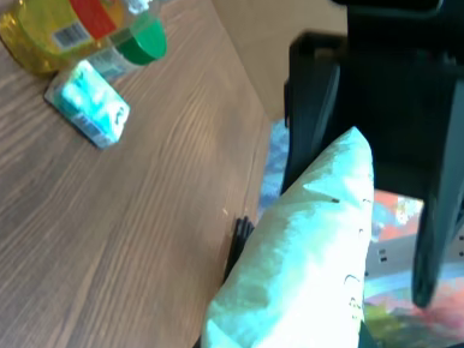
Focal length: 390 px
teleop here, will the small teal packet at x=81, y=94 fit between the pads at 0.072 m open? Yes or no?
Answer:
Yes
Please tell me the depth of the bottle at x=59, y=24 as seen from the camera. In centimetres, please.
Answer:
31.2 cm
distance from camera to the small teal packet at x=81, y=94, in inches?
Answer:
14.0 in
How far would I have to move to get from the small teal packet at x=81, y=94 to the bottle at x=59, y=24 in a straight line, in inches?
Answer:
2.6 in
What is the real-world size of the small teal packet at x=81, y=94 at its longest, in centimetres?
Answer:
7.8 cm
